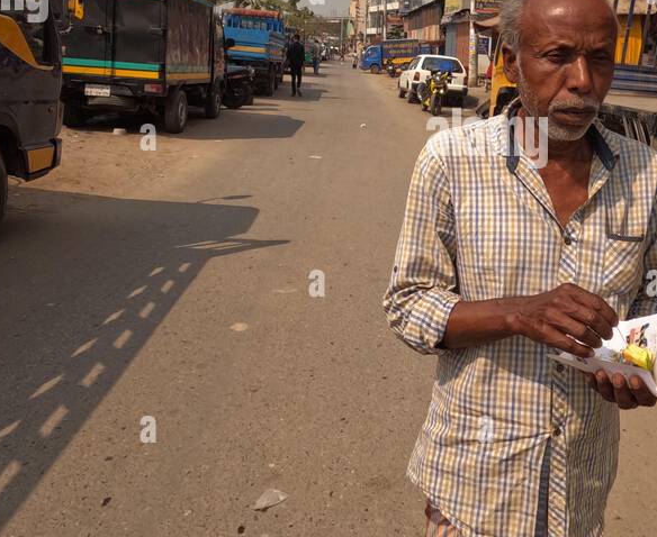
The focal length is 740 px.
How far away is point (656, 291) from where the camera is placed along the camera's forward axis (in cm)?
154

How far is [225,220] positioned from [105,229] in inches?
43.3

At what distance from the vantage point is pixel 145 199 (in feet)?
29.2

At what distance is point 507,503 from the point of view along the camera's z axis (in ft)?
4.80

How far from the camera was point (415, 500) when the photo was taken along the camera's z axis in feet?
10.0

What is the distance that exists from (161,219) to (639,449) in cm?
566

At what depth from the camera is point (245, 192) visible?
9.35 m

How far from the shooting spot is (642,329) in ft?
4.04

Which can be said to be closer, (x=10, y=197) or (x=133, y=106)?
(x=10, y=197)

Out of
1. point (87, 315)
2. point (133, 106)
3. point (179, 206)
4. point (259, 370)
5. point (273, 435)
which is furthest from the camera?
point (133, 106)

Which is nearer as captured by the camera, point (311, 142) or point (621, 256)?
point (621, 256)

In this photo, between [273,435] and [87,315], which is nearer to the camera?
[273,435]

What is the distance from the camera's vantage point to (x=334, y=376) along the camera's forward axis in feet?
14.0

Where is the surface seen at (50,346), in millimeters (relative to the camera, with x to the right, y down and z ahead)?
(-1508, 413, 4648)

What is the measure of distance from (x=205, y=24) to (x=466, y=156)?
600 inches

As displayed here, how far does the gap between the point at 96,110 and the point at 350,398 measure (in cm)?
1221

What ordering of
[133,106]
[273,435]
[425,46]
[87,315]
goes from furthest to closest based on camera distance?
[425,46]
[133,106]
[87,315]
[273,435]

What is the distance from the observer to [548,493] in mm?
1452

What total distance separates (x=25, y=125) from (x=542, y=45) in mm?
6296

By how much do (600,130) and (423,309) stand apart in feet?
1.84

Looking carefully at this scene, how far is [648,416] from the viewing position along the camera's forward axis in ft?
12.1

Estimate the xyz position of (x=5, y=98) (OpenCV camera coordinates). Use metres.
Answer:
(-2.51, -1.39, 6.44)

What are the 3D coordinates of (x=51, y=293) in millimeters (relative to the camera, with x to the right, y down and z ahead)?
(-1818, 140, 5576)
